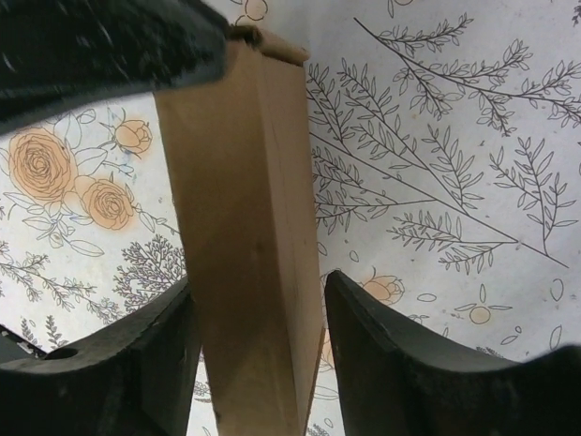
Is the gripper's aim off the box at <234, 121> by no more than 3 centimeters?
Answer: No.
